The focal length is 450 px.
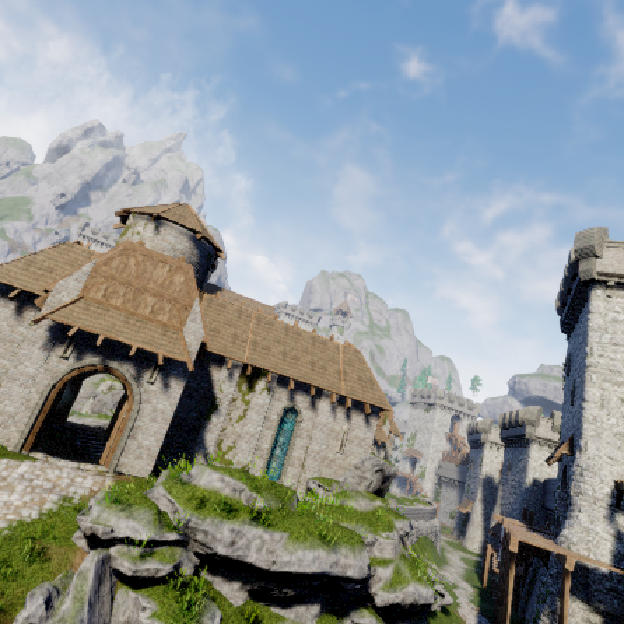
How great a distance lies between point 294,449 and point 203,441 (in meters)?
4.95

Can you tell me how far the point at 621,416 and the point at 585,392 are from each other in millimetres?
1882

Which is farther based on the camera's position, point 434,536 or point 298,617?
point 434,536

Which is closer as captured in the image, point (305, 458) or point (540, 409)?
point (305, 458)

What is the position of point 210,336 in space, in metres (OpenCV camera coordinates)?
(-5.29, 1.18, 24.43)

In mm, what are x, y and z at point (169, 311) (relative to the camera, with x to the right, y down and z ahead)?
(-6393, -133, 20991)

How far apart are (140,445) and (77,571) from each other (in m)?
7.51

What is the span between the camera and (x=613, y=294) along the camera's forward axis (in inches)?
950

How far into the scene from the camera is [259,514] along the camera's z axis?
621 inches

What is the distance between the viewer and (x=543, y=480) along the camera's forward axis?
4629 centimetres

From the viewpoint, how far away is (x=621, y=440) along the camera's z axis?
21907mm

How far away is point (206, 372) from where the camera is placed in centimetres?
2417

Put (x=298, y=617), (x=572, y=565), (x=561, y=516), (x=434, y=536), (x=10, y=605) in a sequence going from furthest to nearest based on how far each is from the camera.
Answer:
1. (x=434, y=536)
2. (x=561, y=516)
3. (x=572, y=565)
4. (x=298, y=617)
5. (x=10, y=605)

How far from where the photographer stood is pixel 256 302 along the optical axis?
238 feet

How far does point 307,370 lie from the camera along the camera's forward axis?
86.0 feet

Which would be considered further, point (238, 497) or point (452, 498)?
point (452, 498)

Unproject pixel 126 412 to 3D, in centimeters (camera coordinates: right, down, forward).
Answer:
(-767, 406, 1989)

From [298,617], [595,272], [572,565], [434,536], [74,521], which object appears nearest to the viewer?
[74,521]

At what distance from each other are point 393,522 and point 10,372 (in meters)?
17.3

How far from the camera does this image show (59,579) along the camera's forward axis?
1254 centimetres

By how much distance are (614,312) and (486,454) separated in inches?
1873

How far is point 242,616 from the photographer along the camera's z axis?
15217 mm

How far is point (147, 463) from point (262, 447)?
21.4 feet
